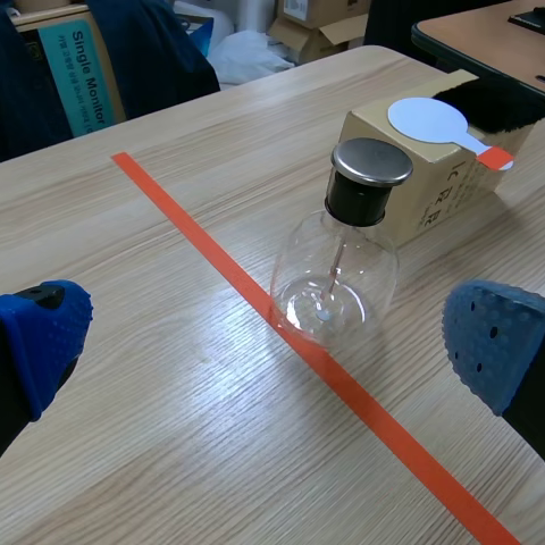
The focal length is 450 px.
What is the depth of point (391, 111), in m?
0.40
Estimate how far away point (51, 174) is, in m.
0.50
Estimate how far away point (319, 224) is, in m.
0.31
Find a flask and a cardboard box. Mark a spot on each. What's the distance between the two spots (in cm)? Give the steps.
Flask: at (336, 266), depth ≈ 31.1 cm
Cardboard box: at (64, 40), depth ≈ 53.7 cm
Difference across the image ≈ 39.6 cm
Depth difference = 53.7 − 31.1 = 22.6 cm
Distance = √(difference across the image² + depth difference²) = √(39.6² + 22.6²) = 45.6 cm
